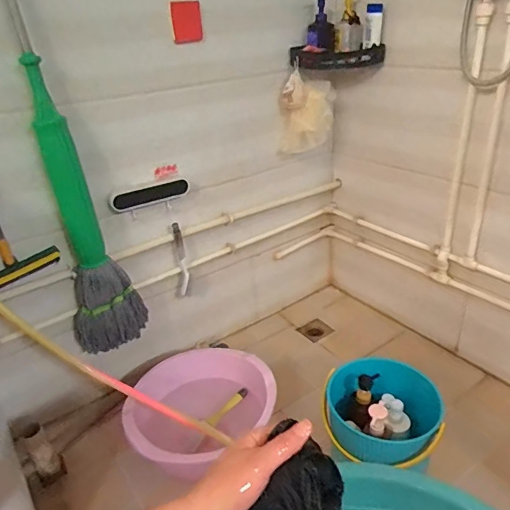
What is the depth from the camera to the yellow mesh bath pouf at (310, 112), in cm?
136.7
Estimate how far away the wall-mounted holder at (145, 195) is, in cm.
119.0
